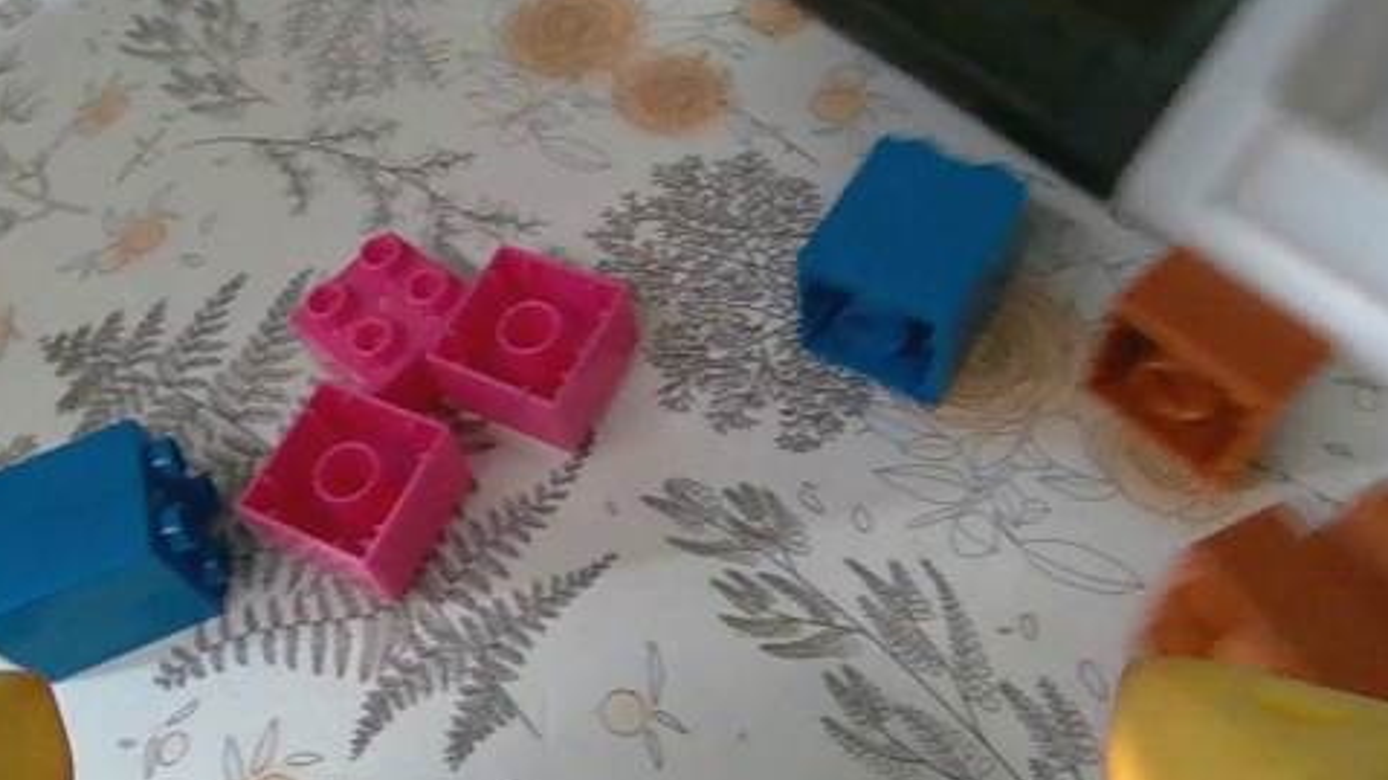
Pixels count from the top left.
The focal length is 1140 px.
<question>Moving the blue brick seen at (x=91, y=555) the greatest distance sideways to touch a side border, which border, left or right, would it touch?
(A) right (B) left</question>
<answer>(A)</answer>
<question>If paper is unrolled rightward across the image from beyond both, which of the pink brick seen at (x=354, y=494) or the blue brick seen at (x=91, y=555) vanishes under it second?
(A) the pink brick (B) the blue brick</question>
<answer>(A)</answer>
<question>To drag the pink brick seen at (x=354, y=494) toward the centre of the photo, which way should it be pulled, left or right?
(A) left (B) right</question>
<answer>(B)</answer>
